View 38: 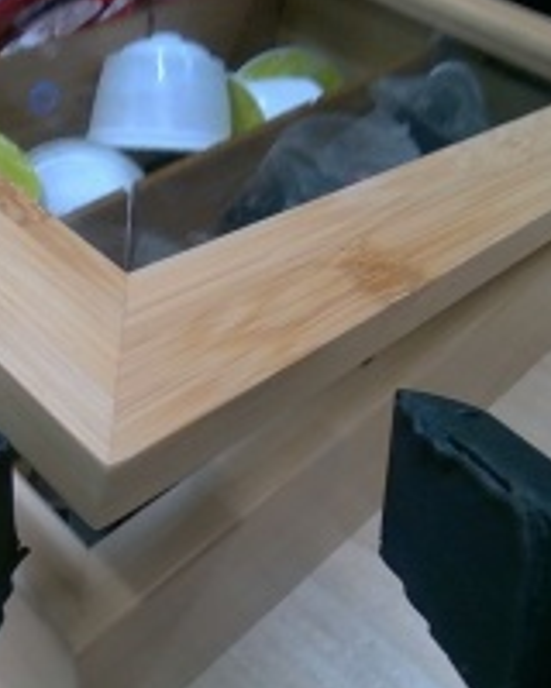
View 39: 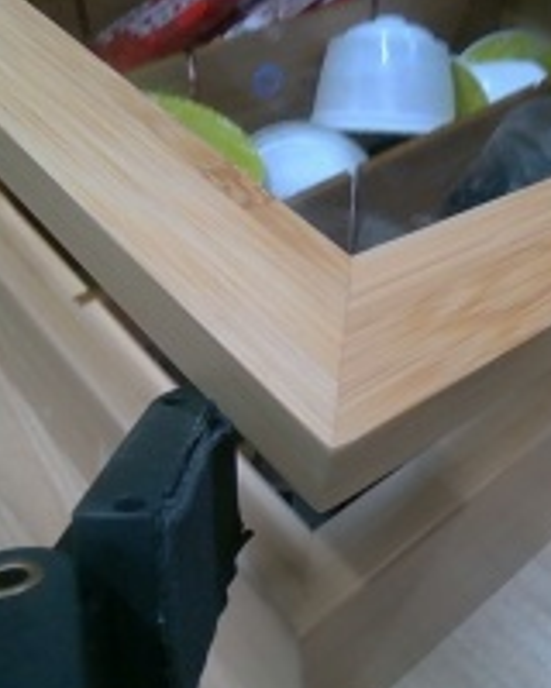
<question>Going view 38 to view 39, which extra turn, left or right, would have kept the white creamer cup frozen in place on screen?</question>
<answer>right</answer>
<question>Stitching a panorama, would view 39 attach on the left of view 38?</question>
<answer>yes</answer>
